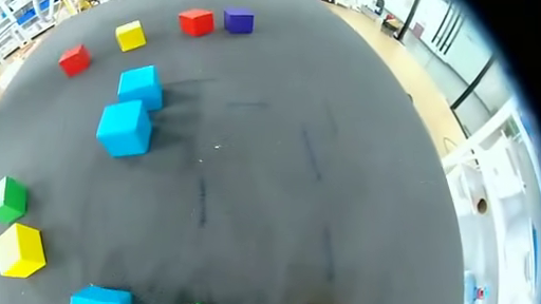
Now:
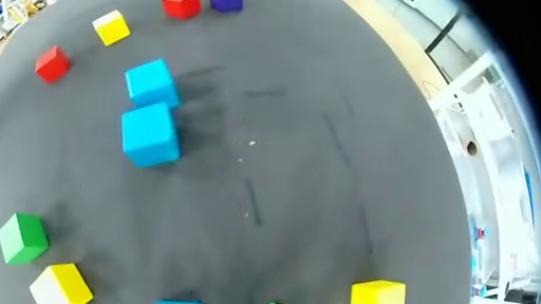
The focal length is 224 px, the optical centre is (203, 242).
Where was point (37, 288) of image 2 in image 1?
[0, 241]
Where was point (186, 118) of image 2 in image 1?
[162, 119]
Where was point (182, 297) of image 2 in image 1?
[115, 281]
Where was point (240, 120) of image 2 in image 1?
[212, 127]
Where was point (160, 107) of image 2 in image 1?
[136, 103]
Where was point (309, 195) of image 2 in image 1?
[265, 205]
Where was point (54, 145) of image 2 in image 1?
[54, 127]
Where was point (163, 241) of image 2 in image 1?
[112, 224]
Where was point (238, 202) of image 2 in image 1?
[188, 200]
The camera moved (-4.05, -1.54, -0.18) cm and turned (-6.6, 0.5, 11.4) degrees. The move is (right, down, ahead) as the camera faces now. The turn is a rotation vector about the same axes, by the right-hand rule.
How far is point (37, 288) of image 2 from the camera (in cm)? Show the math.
Same point in image 1: (0, 241)
Lens distortion: too large to triangulate
Depth ≈ 11.9 cm
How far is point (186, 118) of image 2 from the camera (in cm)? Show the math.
Same point in image 1: (162, 119)
Lens distortion: too large to triangulate
Depth ≈ 14.7 cm
